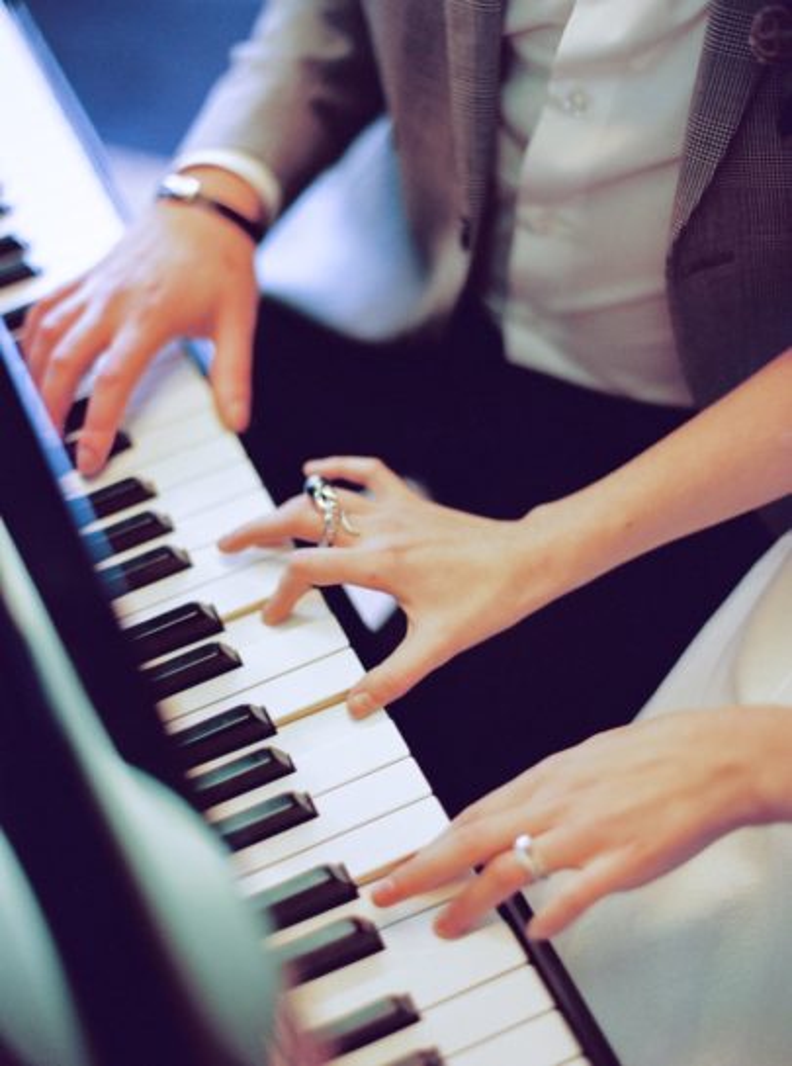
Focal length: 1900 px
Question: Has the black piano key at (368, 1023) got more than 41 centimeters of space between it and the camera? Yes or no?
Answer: Yes.

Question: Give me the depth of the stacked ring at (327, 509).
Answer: 94.3 centimeters.

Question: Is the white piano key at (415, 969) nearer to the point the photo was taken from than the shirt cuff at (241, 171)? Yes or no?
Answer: Yes.

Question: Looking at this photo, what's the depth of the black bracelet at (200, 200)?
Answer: 111.9 centimeters.

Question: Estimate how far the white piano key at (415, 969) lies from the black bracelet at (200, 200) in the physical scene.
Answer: 51.3 centimeters.

